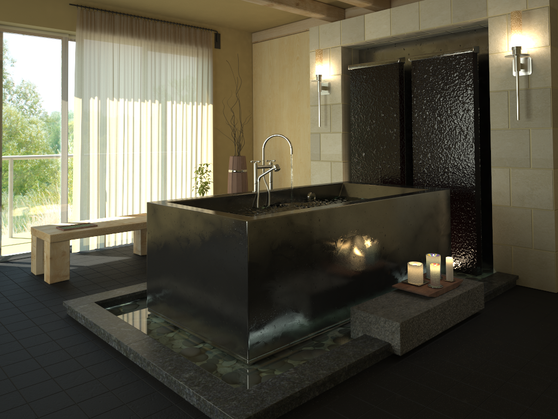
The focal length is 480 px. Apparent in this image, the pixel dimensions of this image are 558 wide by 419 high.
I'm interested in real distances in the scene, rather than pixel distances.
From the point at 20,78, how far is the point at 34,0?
0.75 metres

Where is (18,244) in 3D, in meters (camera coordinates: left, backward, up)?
(2.61, -4.85, -0.42)

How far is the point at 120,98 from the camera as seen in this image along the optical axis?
5.19 meters

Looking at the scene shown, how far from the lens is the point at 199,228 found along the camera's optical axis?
279 centimetres

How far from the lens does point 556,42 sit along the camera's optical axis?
359 cm

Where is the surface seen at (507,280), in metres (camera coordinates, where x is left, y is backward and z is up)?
(-1.77, -3.74, -0.60)

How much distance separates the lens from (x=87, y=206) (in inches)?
200

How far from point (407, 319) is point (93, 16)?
4.28 m

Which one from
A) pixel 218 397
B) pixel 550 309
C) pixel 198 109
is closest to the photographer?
pixel 218 397

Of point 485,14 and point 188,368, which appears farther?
point 485,14

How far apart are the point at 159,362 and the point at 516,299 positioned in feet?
8.53

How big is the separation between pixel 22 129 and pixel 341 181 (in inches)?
127

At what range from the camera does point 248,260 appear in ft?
8.19

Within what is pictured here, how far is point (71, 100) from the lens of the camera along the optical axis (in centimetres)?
507

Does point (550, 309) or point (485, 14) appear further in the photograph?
point (485, 14)

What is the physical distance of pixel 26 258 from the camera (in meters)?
4.88

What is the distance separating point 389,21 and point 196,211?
2.81 m

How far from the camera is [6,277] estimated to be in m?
4.21

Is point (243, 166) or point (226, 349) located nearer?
point (226, 349)

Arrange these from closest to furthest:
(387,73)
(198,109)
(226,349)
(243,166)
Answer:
(226,349)
(387,73)
(243,166)
(198,109)

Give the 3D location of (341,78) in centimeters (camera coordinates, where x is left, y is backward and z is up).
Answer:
(-64, -493, 126)

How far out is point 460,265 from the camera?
422 centimetres

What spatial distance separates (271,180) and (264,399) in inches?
81.7
